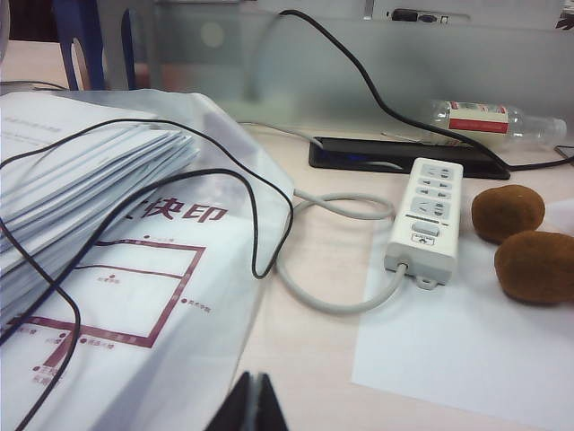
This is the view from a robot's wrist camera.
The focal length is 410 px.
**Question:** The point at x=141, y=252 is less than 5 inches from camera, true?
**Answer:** no

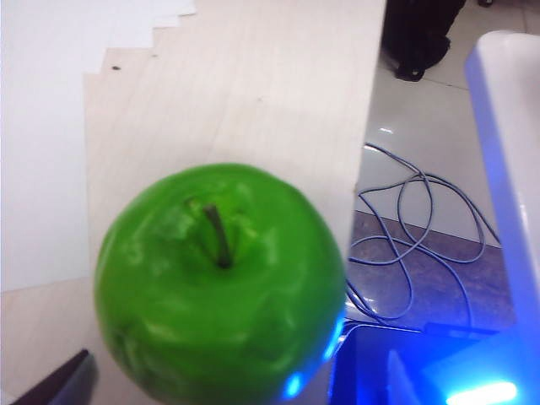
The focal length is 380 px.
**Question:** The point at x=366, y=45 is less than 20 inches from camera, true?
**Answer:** yes

